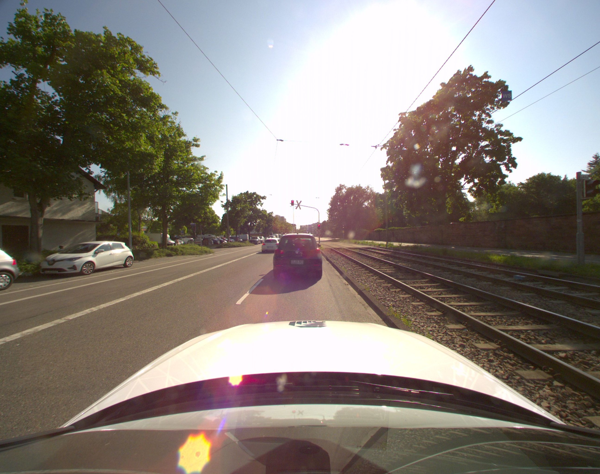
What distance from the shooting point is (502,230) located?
16.0 m

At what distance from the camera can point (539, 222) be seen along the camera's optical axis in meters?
13.5

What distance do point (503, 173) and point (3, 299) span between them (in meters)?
29.1

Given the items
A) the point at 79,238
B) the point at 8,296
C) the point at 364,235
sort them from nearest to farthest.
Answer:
the point at 8,296 → the point at 79,238 → the point at 364,235

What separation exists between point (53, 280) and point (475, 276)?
1656 centimetres

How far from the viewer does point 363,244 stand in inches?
1221

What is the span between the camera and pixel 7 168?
9.89m

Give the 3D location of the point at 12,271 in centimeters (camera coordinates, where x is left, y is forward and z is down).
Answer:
(1035, 796, 125)

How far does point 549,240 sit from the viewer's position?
12985 mm

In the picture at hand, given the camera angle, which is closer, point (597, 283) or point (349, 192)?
point (597, 283)

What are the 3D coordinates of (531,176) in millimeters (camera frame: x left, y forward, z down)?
(-61014, 60164, -15535)

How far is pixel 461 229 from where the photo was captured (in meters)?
20.3

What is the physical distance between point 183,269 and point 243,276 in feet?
13.8

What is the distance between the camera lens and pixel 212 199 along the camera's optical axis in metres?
22.9

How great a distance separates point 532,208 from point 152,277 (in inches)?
3245

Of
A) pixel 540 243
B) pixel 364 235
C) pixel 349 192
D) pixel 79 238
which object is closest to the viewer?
pixel 540 243

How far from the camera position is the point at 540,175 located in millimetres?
59082

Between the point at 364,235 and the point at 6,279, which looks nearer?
the point at 6,279

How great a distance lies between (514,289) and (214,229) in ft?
264

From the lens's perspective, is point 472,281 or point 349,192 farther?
point 349,192

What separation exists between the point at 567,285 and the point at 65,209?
3004 cm

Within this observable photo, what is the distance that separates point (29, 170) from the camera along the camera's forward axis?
961 centimetres

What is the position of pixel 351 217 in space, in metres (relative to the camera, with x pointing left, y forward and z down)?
(-14.52, 68.17, -5.44)
